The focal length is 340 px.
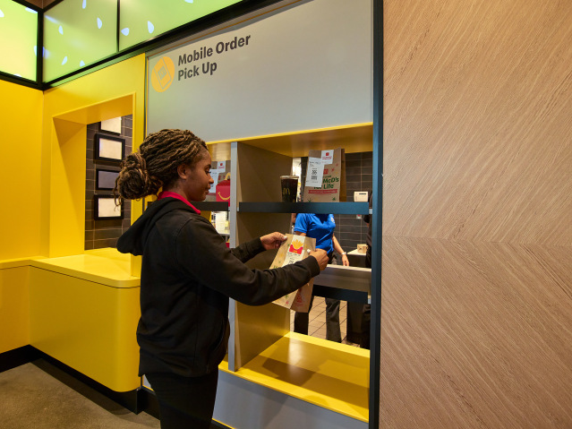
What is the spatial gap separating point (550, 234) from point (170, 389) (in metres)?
1.45

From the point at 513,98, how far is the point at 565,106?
0.15 meters

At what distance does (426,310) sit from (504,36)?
1067mm

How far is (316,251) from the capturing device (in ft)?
5.21

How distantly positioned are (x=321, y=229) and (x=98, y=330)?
1955 mm

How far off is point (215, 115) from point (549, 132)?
5.68ft

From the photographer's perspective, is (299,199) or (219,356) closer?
(219,356)

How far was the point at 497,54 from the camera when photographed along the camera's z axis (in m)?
1.27

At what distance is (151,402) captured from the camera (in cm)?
247

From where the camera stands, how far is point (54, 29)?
324 centimetres

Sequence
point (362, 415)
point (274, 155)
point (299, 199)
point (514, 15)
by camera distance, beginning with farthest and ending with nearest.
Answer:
point (299, 199) > point (274, 155) > point (362, 415) > point (514, 15)

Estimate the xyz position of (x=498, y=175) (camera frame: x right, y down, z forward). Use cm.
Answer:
(78, -14, 127)

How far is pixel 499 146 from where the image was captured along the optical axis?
1.27m

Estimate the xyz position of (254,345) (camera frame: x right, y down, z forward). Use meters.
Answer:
(-0.20, 0.83, 2.19)

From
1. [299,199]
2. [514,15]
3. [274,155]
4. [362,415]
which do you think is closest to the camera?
[514,15]

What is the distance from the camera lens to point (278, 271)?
1326 mm

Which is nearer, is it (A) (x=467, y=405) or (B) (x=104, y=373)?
(A) (x=467, y=405)

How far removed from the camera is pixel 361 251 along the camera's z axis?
5.50 m

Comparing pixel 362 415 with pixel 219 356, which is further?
pixel 362 415

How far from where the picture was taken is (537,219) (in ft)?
3.99

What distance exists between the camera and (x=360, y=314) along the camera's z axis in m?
3.56

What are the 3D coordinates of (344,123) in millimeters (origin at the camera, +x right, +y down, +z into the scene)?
(290, -456, 1723)

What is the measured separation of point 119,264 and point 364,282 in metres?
2.07
